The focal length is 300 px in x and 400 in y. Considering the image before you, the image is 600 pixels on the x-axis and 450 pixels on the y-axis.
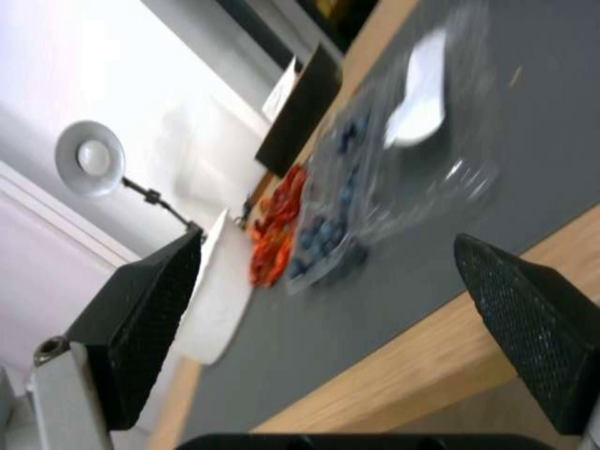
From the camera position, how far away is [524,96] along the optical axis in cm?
19.1

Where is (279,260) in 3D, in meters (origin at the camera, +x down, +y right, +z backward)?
(0.035, -0.030, -0.438)

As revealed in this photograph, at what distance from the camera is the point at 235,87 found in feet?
2.672

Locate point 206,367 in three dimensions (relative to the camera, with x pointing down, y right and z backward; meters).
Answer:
(0.194, -0.176, -0.566)

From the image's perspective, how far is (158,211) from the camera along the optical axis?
1.036 m

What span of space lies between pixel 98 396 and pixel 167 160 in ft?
3.132

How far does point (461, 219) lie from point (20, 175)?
1241 millimetres

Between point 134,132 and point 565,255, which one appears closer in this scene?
point 565,255

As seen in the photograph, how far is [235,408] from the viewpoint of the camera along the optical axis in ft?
1.216

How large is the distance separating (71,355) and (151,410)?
1032 mm

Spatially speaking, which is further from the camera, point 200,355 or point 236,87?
point 236,87

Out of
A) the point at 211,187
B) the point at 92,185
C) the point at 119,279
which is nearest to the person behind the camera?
the point at 119,279

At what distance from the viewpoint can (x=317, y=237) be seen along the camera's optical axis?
30.8cm

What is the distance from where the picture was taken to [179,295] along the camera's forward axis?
0.097 metres

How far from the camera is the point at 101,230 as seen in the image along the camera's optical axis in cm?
107.2

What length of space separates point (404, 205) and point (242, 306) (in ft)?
1.068

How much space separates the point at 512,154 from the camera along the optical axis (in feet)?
0.590

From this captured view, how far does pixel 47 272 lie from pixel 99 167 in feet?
1.751

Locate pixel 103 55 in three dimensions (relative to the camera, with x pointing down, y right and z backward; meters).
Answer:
(-0.347, -0.523, -0.794)

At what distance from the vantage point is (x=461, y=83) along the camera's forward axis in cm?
25.8

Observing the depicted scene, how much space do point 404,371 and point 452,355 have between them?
0.103ft

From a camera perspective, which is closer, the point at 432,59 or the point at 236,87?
the point at 432,59

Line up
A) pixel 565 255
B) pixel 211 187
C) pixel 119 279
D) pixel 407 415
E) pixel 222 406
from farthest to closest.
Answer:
pixel 211 187 → pixel 222 406 → pixel 407 415 → pixel 565 255 → pixel 119 279
